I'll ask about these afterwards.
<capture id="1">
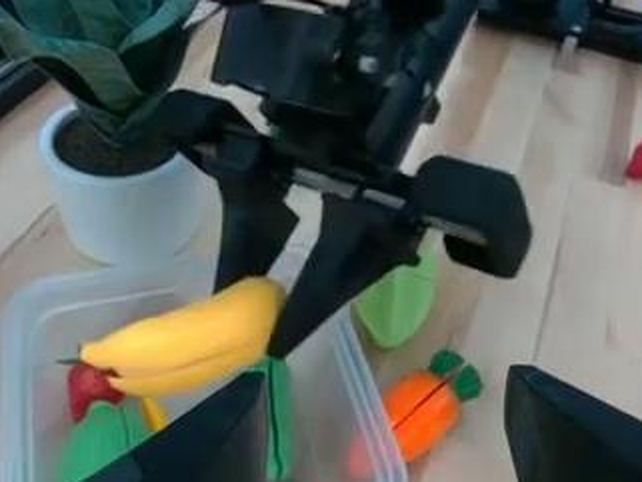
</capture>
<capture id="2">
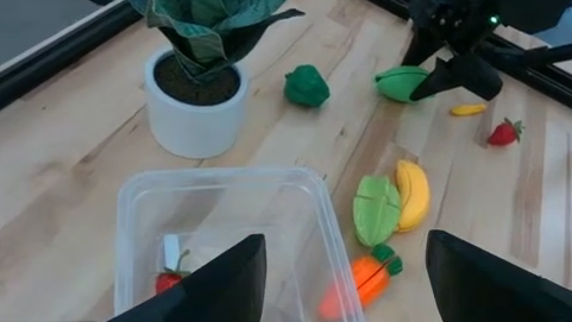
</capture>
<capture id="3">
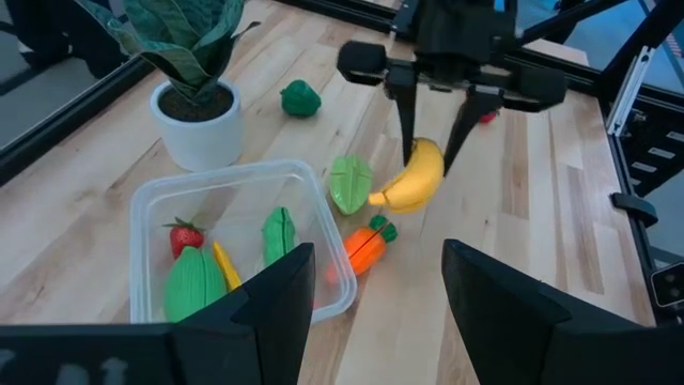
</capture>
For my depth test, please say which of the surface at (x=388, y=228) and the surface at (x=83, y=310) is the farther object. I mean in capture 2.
That would be the surface at (x=388, y=228).

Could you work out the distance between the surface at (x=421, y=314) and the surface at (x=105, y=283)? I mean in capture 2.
Just about 28.9 cm.

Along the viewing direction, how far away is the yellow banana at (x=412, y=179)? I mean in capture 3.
Looks like 27.9 cm.

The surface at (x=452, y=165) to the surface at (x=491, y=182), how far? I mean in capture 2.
~5.8 cm

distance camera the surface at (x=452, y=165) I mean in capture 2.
About 49.3 cm from the camera.

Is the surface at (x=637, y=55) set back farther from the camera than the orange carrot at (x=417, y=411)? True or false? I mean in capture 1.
true

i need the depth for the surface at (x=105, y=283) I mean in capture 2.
31.9 cm from the camera.

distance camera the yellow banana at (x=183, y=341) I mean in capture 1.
Close to 24.8 cm.

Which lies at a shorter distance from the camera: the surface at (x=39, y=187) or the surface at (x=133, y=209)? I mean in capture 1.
The surface at (x=133, y=209) is in front.

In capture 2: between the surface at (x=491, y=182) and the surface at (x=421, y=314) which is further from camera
The surface at (x=491, y=182), it's more distant.

